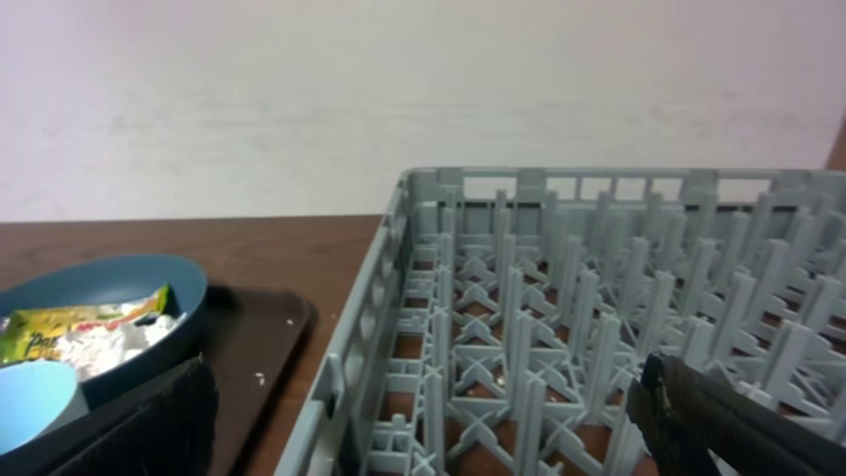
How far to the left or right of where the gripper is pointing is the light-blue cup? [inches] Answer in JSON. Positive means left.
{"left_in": 8.4}

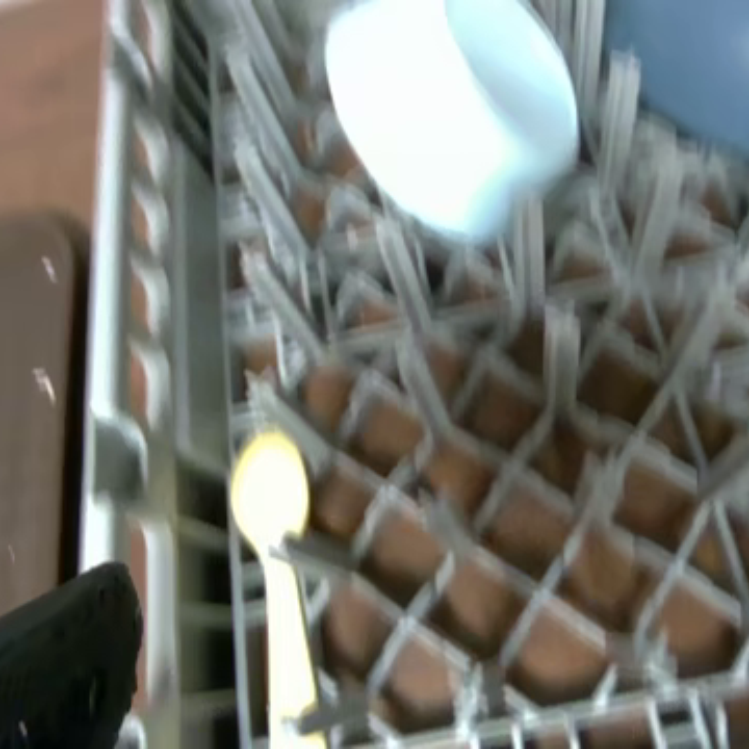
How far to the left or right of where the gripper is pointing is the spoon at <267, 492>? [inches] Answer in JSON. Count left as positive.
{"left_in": 3.2}

